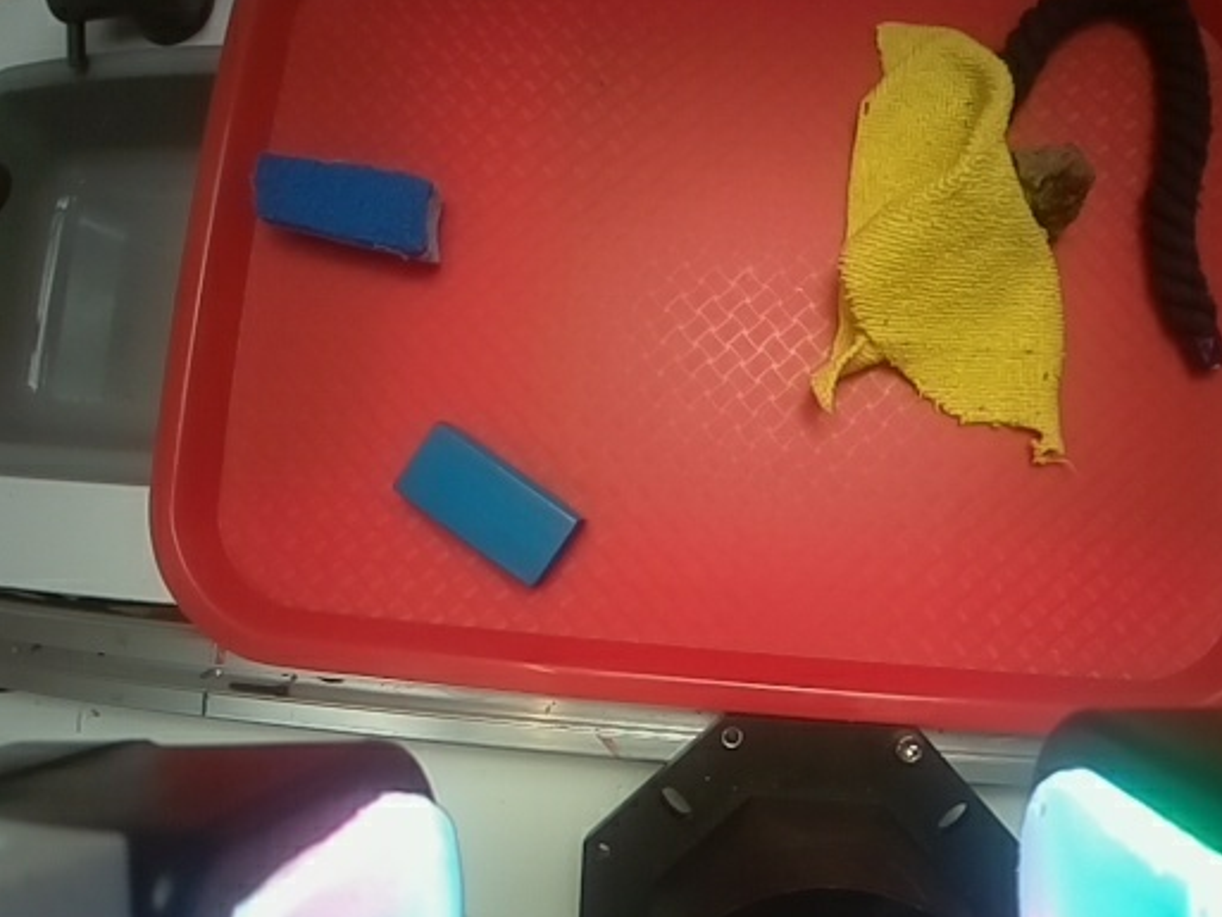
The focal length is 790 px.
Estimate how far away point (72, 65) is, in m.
0.322
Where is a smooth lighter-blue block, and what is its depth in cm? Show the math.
Pixel: (487, 506)
Opposite edges: (415, 453), (558, 556)
Apparent size = sqrt((558 - 415)^2 + (556 - 453)^2) = 176 px
True size ≈ 6.6 cm
Depth = focal length * true size / apparent size = 790 * 6.6 / 176 = 29.6 cm
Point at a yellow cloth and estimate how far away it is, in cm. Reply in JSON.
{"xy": [951, 270], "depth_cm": 28.5}
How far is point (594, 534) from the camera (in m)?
0.295
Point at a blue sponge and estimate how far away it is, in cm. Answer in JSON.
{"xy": [348, 208], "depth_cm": 28.8}
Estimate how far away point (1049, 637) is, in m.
0.294
